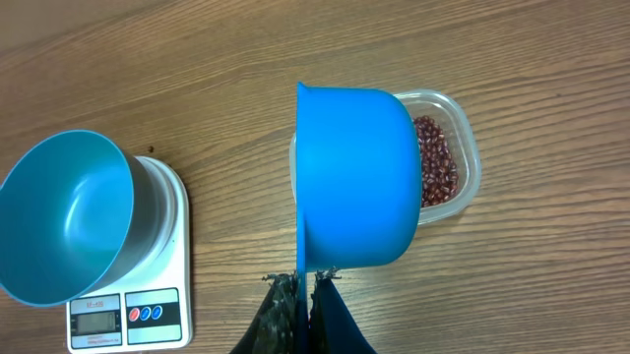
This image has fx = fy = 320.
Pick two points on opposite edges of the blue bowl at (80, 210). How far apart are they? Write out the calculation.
Real size ≈ 16.3 cm
Edge pixels: (79, 131), (79, 295)
Apparent size = 295 − 131 = 164 px
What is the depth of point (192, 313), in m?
0.352
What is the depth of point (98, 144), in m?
0.332
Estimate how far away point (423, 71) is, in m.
0.365
